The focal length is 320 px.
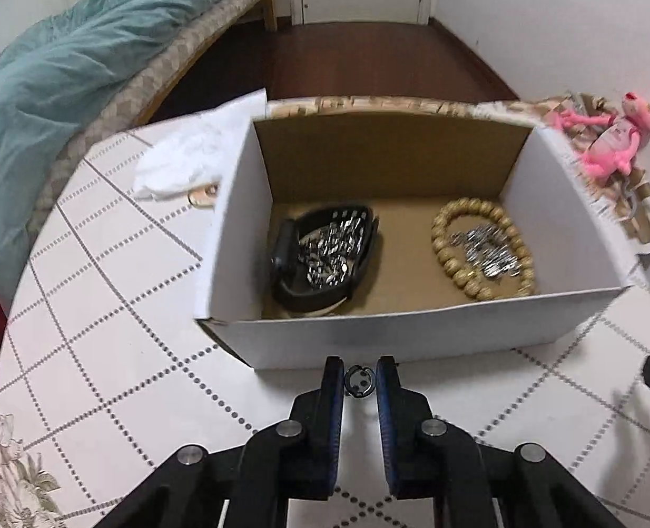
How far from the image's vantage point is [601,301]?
10.6cm

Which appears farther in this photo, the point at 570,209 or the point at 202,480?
the point at 570,209

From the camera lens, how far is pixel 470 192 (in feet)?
0.692

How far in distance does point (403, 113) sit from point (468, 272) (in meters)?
0.099

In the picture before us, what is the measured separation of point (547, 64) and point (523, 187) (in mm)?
1086

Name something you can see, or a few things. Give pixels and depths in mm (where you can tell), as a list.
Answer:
- white cardboard box (408, 335): 118 mm
- small dark ring (359, 380)
- silver chain (326, 253)
- wooden bead bracelet (482, 250)
- bed (39, 98)

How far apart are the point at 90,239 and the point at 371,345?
0.247 meters

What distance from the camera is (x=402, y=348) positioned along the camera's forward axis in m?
0.134

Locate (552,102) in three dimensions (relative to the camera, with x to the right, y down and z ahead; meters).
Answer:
(0.616, -0.467, 0.651)

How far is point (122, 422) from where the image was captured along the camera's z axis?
5.76 inches

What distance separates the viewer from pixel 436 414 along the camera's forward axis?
14.3 centimetres

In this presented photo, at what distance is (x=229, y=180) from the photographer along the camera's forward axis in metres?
0.137

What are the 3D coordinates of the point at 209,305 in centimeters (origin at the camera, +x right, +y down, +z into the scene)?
(-4.0, 1.4, 10.6)

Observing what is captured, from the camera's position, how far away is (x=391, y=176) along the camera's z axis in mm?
202

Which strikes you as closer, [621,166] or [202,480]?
[202,480]

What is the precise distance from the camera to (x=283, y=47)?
4.931ft

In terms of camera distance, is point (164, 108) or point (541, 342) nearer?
point (541, 342)

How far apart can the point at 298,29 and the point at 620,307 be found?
2252 millimetres
